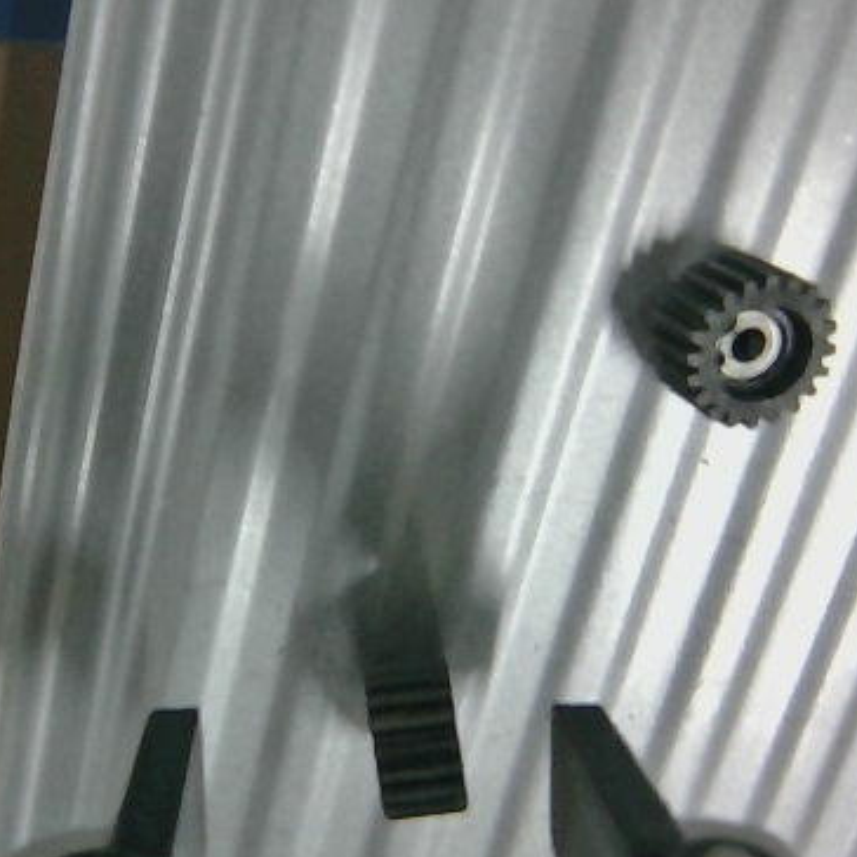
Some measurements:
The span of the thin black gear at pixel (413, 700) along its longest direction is 18 millimetres.
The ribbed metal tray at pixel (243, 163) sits 142 millimetres from the camera.
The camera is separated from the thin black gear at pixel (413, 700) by 153 millimetres.
